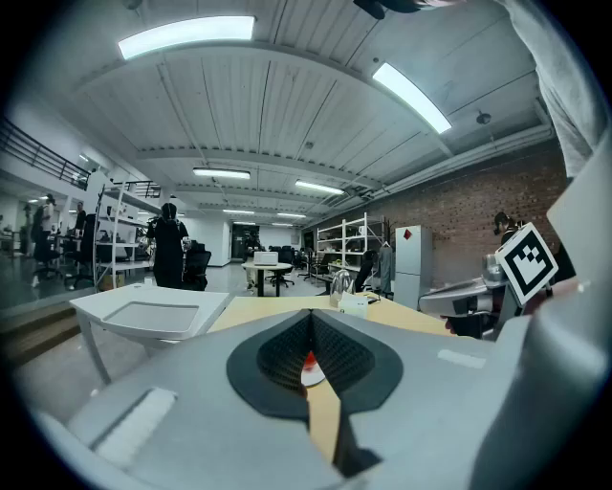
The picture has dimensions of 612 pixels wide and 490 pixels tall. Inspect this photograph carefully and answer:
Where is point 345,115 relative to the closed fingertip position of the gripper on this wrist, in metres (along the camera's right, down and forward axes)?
(0.493, -1.759, 1.440)

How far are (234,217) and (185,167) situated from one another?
2.543 m

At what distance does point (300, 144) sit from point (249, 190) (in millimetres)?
2537

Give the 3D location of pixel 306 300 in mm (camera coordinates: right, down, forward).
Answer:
(-13, 378, 894)

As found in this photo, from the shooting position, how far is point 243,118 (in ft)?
5.152

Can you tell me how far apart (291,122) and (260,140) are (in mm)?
650

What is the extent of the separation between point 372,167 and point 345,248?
239.1 centimetres

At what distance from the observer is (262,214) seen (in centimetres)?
519.2

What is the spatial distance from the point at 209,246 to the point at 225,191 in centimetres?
214.8

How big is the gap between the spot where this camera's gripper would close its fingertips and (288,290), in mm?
3715

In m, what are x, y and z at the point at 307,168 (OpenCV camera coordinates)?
(-0.021, -1.459, 2.716)

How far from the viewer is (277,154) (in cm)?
248.9

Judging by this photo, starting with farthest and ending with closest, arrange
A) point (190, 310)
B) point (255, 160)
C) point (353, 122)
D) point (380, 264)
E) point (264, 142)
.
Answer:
1. point (380, 264)
2. point (255, 160)
3. point (264, 142)
4. point (353, 122)
5. point (190, 310)

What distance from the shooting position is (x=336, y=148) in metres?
2.289

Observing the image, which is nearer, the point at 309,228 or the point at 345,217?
the point at 345,217

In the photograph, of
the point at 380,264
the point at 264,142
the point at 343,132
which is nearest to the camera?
the point at 343,132

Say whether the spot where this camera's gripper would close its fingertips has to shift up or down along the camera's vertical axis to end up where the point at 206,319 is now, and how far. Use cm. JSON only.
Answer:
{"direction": "down", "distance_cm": 28.0}

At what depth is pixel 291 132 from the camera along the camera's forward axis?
6.349 feet

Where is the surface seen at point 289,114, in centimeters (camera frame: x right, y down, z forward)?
(-26.0, -172.7, 157.6)

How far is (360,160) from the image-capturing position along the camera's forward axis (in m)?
2.557

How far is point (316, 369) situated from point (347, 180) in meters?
3.325

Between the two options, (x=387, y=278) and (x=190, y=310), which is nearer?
(x=190, y=310)

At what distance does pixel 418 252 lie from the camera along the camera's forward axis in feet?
6.876

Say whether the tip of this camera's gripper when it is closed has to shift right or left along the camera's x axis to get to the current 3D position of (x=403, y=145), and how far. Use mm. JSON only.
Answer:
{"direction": "right", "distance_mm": 1610}

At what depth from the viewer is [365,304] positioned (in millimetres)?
626

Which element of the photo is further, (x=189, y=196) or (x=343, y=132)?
(x=189, y=196)

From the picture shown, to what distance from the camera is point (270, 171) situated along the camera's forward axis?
313.7 centimetres
